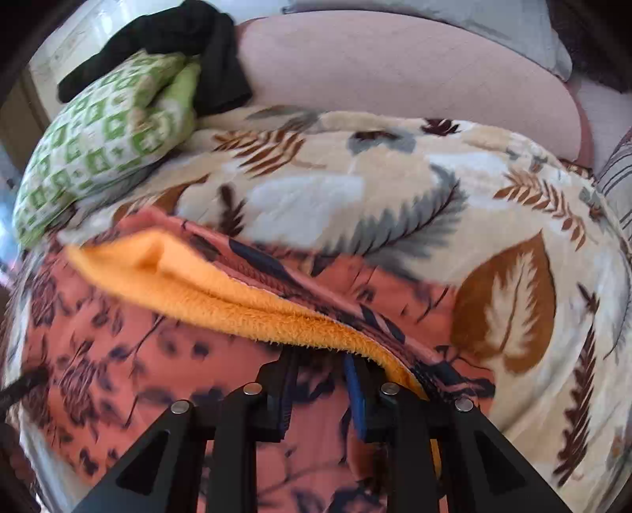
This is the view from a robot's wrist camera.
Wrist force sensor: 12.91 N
Checking: how far is the orange-lined hem near (x=245, y=304) from my camera right now? Answer in a sentence.
The camera is separated from the orange-lined hem near (x=245, y=304) by 10.1 cm.
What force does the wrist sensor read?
12.91 N
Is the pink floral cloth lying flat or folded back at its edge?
Folded back at its edge
Between the surface at (x=449, y=195) and the surface at (x=426, y=130), which is further from where the shot was taken? Answer in a sentence.
Comparing the surface at (x=449, y=195) and the surface at (x=426, y=130), the more distant object is the surface at (x=426, y=130).
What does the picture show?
Black gripper fingers reach toward a pink floral cloth with an orange fleecy underside, lying on a cream leaf-patterned blanket with pillows behind it.
